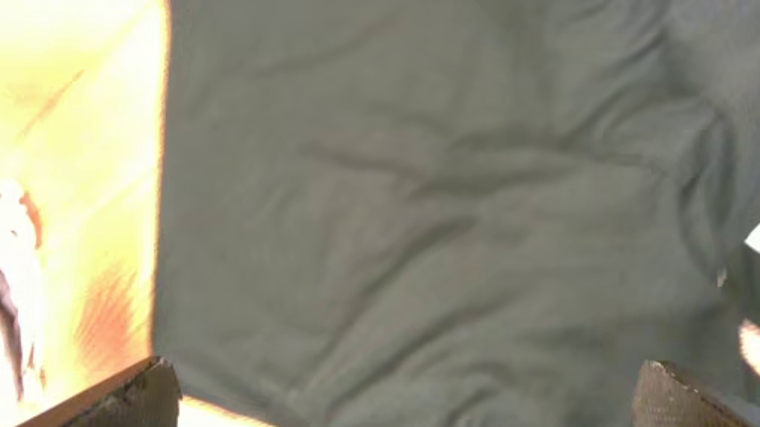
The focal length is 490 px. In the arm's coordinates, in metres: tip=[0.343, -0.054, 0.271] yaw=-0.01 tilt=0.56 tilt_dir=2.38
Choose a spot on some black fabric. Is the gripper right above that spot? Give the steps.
Black fabric: pixel (489, 122)
Spot straight below the gripper: (571, 235)
Error right in the image: about -0.063 m
Error up in the image: about 0.083 m
Image right, in the arm's axes = (cos(yaw), sin(yaw)) = (cos(-0.01), sin(-0.01)) = (1.000, -0.010)
Image up, in the arm's axes = (-sin(yaw), cos(yaw)) = (0.010, 1.000)
Move = error right * image right + error up * image up = -0.063 * (1.000, -0.010) + 0.083 * (0.010, 1.000) = (-0.062, 0.084) m
Target = tip + move = (0.343, -0.054) + (-0.062, 0.084) = (0.281, 0.030) m
Length of the move = sqrt((-0.062)^2 + 0.084^2) = 0.104 m
Lined up (within 0.02 m)? 0.104 >= 0.02, so no
